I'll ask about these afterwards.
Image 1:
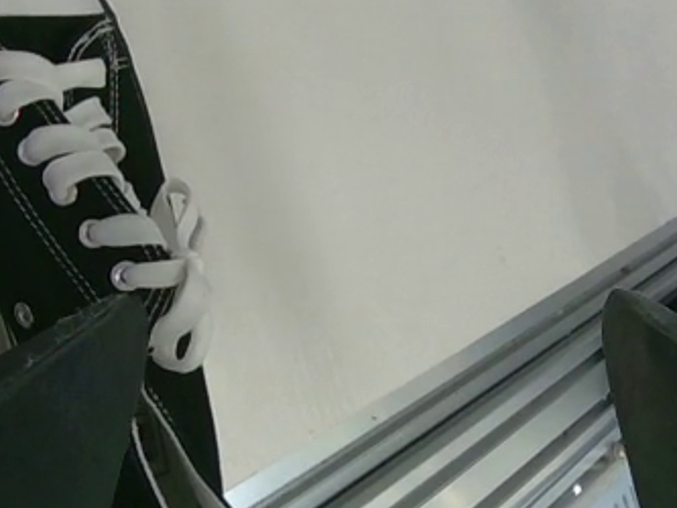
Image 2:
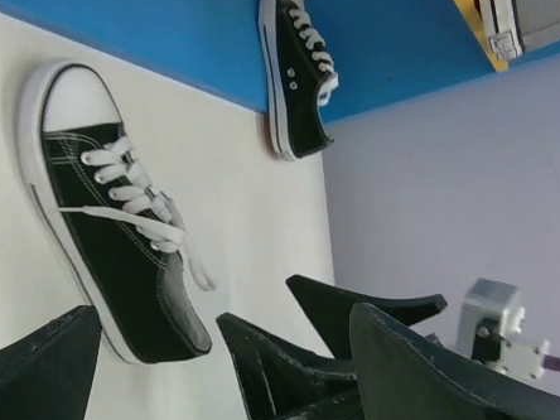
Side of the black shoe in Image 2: left.
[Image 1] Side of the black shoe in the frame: left.
